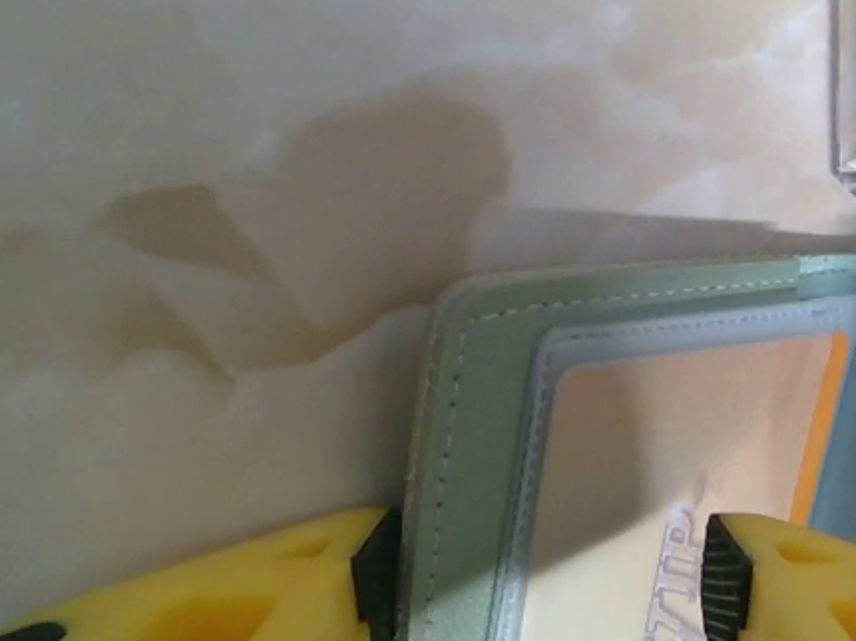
<question>depth of the small grey-green folding card holder seen at <470, 375></question>
<answer>83 millimetres</answer>
<question>what's the in-plane offset to the small grey-green folding card holder seen at <470, 375> from the tool tip's line</question>
<answer>9 millimetres left and 25 millimetres up</answer>
